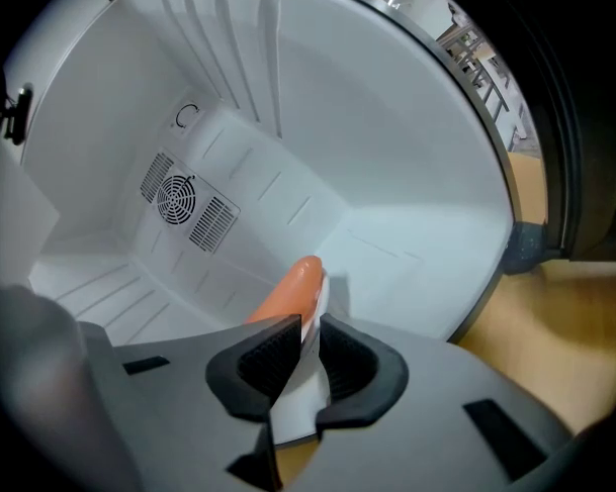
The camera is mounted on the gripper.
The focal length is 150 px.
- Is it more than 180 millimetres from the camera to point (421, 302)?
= No.
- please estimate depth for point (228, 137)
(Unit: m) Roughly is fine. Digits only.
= 0.19
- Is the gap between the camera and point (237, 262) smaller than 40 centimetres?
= Yes.
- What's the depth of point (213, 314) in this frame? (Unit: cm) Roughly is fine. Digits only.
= 26
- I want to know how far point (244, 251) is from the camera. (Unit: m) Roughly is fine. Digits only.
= 0.24
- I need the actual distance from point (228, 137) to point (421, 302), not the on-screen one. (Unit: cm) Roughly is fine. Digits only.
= 30
